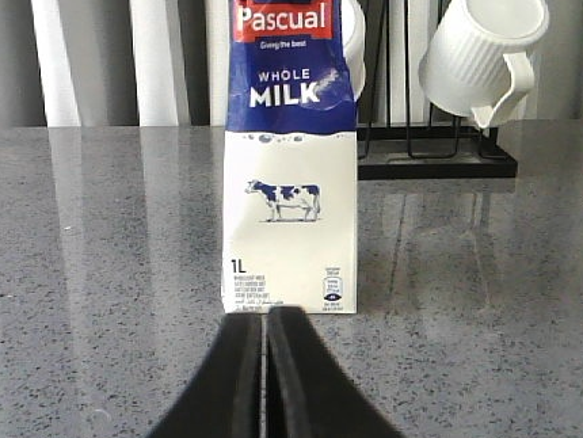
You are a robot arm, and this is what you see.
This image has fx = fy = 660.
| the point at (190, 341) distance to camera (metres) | 0.35 |
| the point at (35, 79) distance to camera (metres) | 0.78 |
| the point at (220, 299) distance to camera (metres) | 0.39 |
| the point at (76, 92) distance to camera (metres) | 0.74 |
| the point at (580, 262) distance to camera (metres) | 0.43 |
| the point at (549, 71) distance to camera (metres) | 0.77 |
